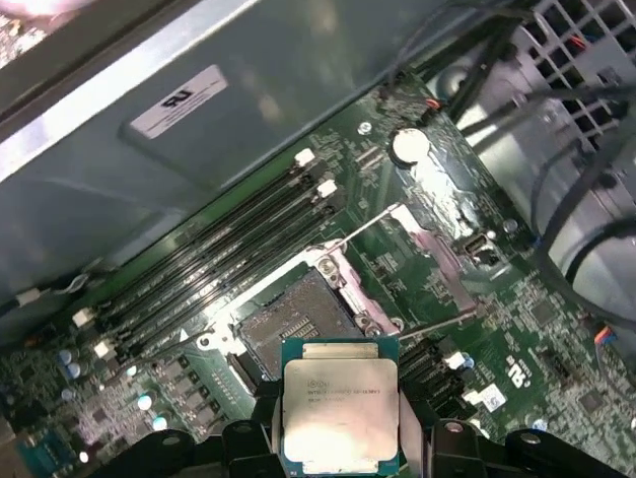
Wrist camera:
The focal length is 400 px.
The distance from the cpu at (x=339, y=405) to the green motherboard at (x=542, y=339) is 5.8 in.
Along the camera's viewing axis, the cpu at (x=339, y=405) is 5.9 in out.
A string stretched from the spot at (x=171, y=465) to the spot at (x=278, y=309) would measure 5.3 in.
